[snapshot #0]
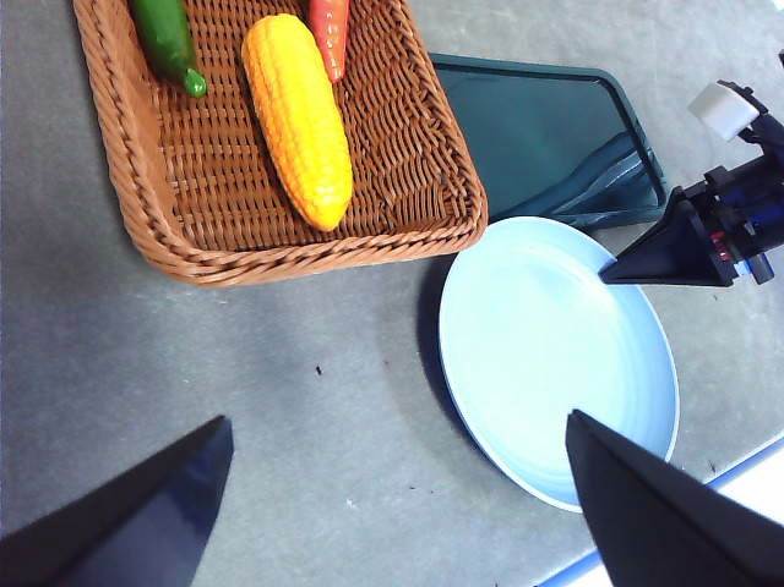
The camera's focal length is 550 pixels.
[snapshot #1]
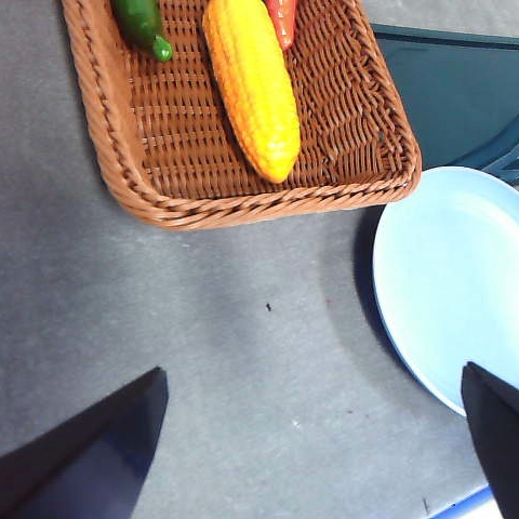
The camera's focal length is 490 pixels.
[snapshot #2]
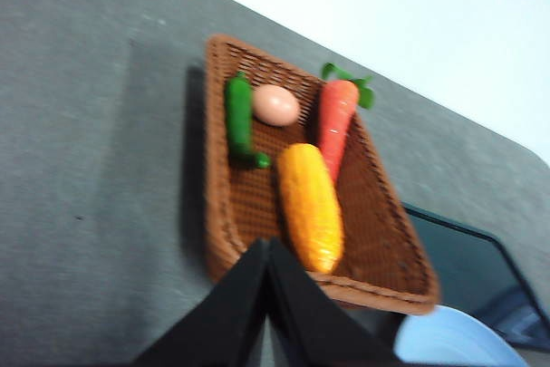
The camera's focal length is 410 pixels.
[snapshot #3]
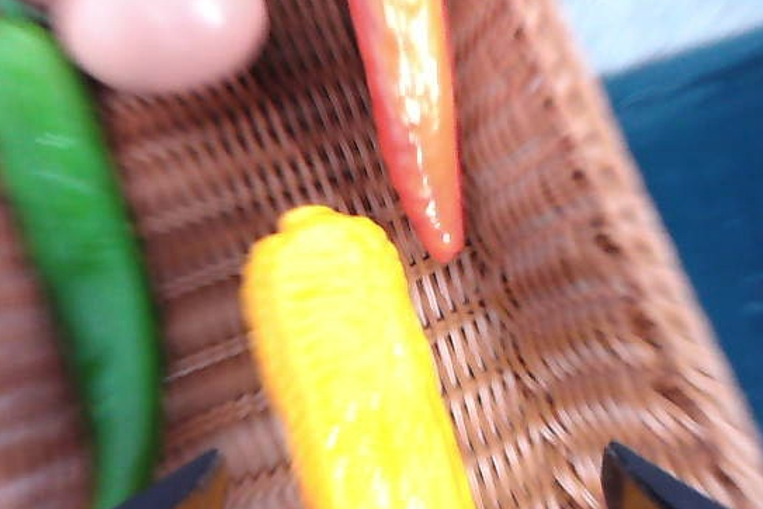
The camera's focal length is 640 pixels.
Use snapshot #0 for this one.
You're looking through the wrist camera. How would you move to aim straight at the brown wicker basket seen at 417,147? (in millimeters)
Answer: It needs 9 millimetres right and 35 millimetres up.
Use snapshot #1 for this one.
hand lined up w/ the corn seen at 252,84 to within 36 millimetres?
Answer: No.
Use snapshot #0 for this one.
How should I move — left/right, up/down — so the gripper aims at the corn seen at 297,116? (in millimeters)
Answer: Shift it 58 millimetres left and 55 millimetres up.
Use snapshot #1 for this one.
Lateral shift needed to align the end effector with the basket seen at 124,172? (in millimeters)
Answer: Roughly 95 millimetres left for the basket seen at 124,172.
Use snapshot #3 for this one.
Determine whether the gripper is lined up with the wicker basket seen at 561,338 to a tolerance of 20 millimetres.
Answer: No.
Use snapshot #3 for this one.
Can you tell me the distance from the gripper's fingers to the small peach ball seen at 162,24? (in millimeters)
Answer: The fingertips are 151 millimetres from the small peach ball seen at 162,24.
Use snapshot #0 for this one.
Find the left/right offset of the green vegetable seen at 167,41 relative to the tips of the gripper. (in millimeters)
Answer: About 131 millimetres left, I think.
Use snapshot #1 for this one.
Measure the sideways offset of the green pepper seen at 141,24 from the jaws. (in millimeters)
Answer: 110 millimetres left, approximately.
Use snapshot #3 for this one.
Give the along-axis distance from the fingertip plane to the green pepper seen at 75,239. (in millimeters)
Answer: 75 millimetres.
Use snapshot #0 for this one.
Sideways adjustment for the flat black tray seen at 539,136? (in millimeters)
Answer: My estimate is 120 millimetres right.
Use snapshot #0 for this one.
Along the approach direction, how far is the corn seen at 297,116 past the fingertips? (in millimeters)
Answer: 216 millimetres forward.
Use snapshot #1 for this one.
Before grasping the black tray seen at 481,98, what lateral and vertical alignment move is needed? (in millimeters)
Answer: Move 161 millimetres right and 50 millimetres up.
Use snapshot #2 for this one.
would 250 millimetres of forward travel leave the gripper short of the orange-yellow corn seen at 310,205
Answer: No.
